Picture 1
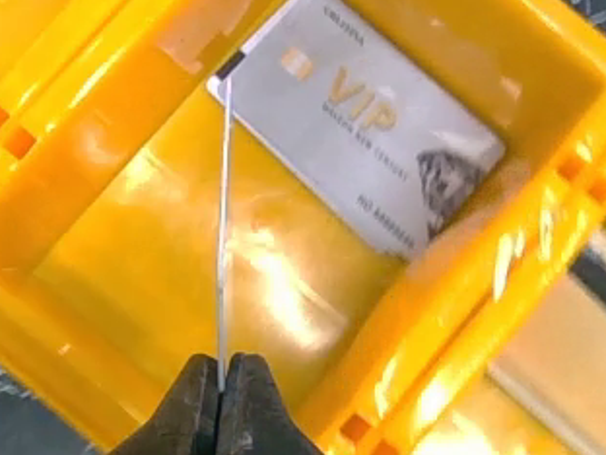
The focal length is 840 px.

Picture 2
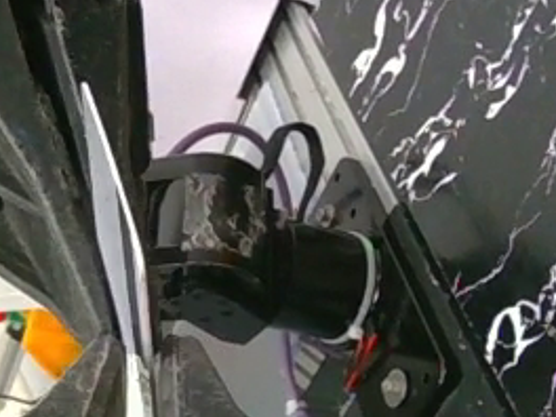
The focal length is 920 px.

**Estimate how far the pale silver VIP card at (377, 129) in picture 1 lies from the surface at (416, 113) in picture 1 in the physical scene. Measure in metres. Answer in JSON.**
{"value_m": 0.015}

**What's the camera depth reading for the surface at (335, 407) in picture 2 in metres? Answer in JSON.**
{"value_m": 0.535}

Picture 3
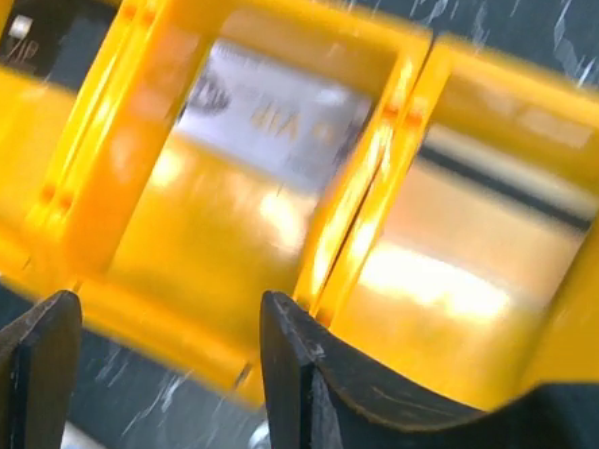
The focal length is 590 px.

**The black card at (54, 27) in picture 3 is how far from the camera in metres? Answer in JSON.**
{"value_m": 0.325}

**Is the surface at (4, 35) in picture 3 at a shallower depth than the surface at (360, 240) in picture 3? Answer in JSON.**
{"value": false}

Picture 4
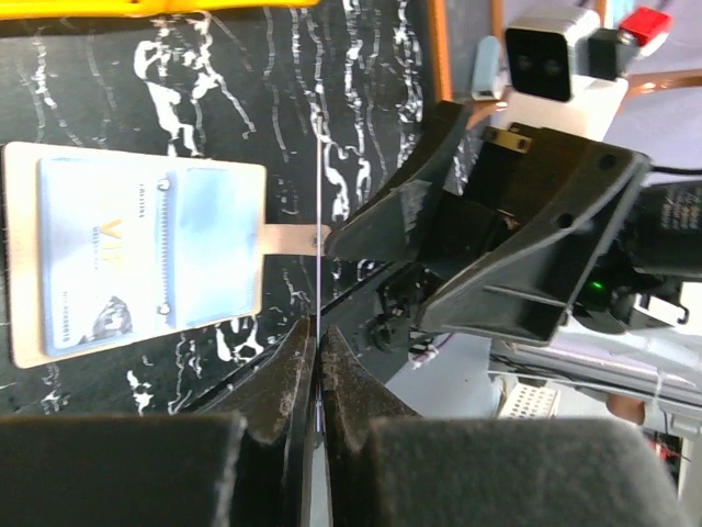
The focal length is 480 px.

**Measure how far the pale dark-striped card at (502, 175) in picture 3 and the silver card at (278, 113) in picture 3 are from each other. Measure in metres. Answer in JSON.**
{"value_m": 0.118}

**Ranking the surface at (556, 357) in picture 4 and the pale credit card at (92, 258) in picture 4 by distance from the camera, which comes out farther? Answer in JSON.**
{"value": "surface at (556, 357) in picture 4"}

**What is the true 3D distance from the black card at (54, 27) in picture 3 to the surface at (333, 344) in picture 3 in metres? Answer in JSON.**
{"value_m": 0.298}

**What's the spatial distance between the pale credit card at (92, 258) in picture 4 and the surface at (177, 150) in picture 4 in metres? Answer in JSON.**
{"value_m": 0.081}

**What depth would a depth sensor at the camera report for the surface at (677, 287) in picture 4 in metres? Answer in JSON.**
{"value_m": 0.353}

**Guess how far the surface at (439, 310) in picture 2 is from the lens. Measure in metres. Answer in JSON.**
{"value_m": 0.470}

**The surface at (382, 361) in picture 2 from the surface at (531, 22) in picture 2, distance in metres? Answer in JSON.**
{"value_m": 0.187}

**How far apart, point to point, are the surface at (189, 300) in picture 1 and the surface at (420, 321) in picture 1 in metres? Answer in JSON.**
{"value_m": 0.099}

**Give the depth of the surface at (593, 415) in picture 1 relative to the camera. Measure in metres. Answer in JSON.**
{"value_m": 0.290}

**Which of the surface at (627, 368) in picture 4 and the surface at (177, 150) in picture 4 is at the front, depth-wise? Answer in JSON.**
{"value": "surface at (177, 150) in picture 4"}

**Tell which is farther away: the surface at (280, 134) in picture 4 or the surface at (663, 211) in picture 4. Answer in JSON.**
{"value": "surface at (280, 134) in picture 4"}

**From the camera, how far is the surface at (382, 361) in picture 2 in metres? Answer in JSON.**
{"value_m": 0.493}

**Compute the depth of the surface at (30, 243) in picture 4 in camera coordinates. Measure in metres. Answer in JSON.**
{"value_m": 0.207}

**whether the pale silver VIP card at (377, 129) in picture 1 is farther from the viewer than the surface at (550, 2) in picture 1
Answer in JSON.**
{"value": true}

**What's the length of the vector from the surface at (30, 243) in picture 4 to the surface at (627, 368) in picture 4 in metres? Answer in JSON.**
{"value_m": 0.799}

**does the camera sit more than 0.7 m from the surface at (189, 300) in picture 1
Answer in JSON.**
{"value": false}

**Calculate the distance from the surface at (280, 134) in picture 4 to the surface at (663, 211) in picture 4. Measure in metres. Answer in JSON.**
{"value_m": 0.244}

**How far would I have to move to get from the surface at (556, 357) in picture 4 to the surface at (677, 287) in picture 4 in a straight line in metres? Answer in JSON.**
{"value_m": 0.475}

